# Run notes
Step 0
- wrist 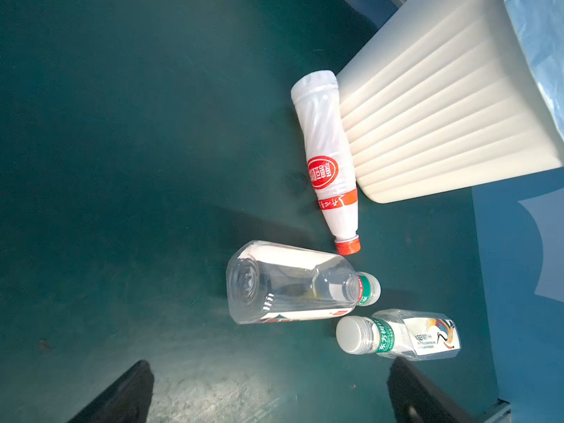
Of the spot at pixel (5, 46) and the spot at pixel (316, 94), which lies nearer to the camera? The spot at pixel (5, 46)
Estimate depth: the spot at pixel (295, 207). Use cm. 30.0 centimeters
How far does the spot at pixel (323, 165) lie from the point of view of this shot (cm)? 28.1 centimeters
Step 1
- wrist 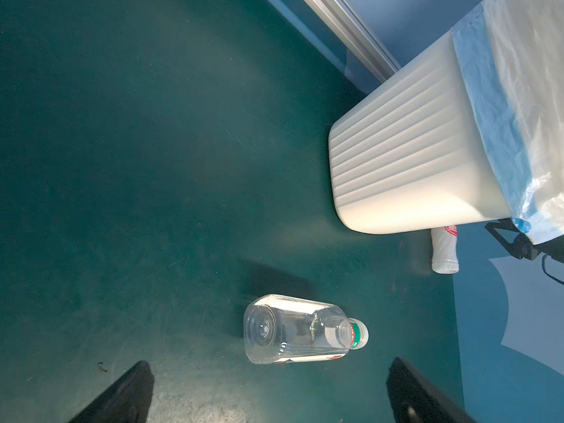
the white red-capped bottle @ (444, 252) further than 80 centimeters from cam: No
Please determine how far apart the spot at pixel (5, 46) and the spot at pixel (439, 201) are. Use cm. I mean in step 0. 66.5 centimeters
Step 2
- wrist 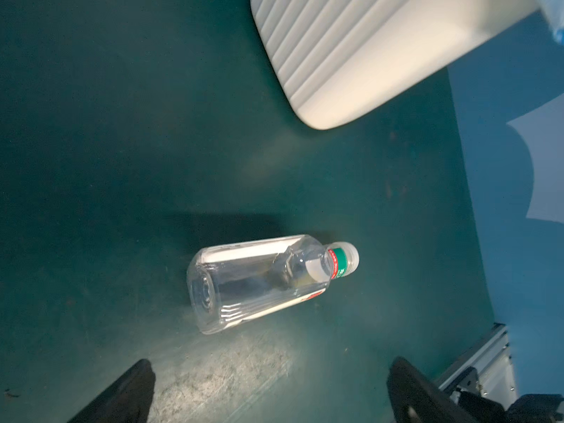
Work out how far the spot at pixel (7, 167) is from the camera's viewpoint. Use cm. 16.6 centimeters
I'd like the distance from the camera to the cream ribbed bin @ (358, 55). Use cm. 23.4 centimeters
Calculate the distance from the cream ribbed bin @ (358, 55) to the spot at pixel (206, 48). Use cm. 16.4 centimeters
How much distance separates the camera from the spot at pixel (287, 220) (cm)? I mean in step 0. 28.9 centimeters
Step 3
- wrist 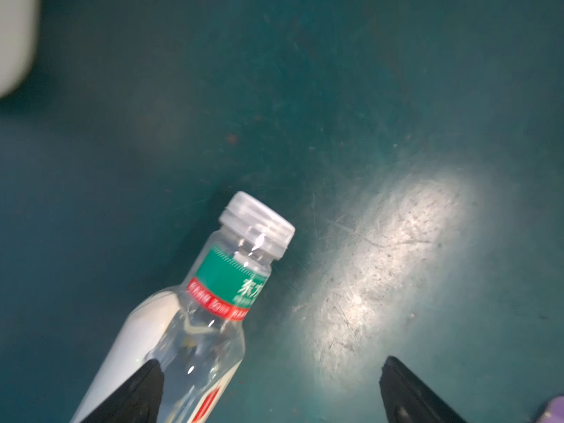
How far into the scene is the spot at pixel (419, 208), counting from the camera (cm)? 15.8 centimeters
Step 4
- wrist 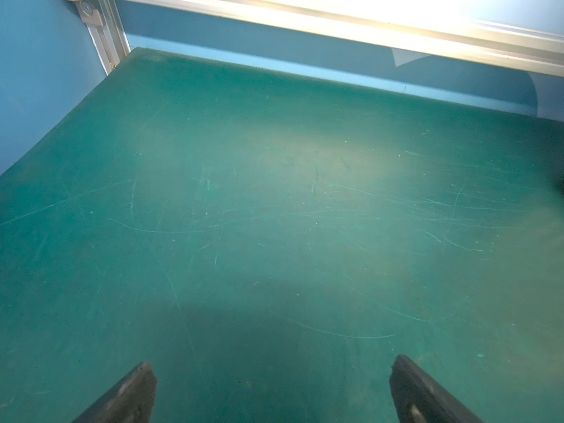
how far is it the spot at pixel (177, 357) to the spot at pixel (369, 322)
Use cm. 12.7 centimeters
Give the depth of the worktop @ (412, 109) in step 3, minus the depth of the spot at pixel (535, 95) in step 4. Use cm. -20.2 centimeters
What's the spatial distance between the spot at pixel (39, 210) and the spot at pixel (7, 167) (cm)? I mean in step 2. 3.4 centimeters
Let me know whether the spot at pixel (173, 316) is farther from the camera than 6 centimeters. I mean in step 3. Yes
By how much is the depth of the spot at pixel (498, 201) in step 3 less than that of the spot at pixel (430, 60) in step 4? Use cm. 17.9 centimeters
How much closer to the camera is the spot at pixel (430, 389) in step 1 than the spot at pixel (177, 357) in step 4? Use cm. 5.9 centimeters
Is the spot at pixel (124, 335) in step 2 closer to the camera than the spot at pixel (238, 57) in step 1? Yes
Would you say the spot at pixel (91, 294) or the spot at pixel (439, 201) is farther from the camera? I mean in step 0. The spot at pixel (439, 201)
